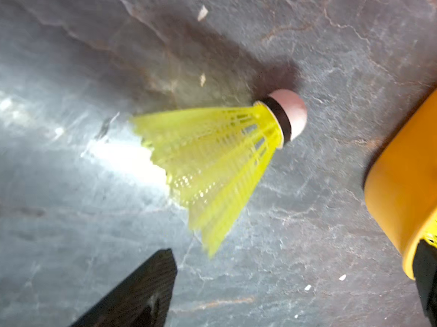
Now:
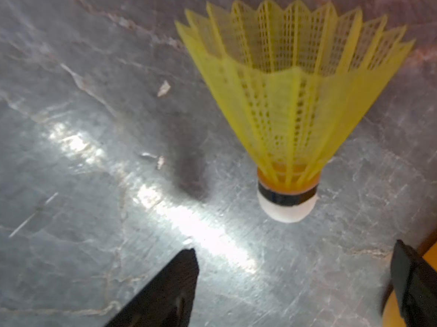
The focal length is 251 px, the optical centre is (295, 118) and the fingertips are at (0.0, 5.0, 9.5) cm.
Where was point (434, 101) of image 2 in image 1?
[405, 17]
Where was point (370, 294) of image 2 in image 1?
[355, 173]
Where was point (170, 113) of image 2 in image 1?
[209, 35]
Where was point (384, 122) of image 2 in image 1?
[370, 37]
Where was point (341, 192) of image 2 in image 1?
[338, 96]
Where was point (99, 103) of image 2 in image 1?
[148, 29]
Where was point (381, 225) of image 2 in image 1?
[364, 120]
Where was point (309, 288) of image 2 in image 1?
[314, 173]
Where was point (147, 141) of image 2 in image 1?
[191, 61]
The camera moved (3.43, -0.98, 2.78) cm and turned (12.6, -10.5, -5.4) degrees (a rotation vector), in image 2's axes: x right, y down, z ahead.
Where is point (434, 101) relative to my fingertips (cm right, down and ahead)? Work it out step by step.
Same point in image 1: (405, 17)
Lens distortion: small
Corrected for the turn = (405, 17) rotated by (-12.6, 10.5, 5.4) degrees = (464, 83)
Shift in x = 464 − 434 = 30 px
Pixels from centre = 464 − 295 = 169 px
Depth = (focal length × move right − pixels from centre × move ahead) / shift = (251 × 3.43 − 169 × 2.78) / 30 = (860.93 − 469.82) / 30 = 391.11 / 30 = 13.0 cm
Right of the camera = (x − centre x) × depth / focal length = (434 − 295) × 13.0 / 251 = 7.2 cm
Down from the camera = (y − centre y) × depth / focal length = (101 − 118) × 13.0 / 251 = -0.9 cm
Offset = (right, down, depth) − fingertips = (7.2, -0.9, 13.0) − (0.0, 5.0, 9.5) = (7.2, -5.9, 3.5) cm
Would closing now pinch that exact spot? no
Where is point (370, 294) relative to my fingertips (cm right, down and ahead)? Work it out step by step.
Same point in image 1: (355, 173)
Lens distortion: small, but non-square pixels can throw off triangulation
Depth by eye ≈ 15.8 cm
Right of the camera ≈ 4.8 cm
Down from the camera ≈ 10.4 cm
Offset = (right, down, depth) − fingertips = (4.8, 10.4, 15.8) − (0.0, 5.0, 9.5) = (4.8, 5.4, 6.3) cm
Would closing now pinch that exact spot? no
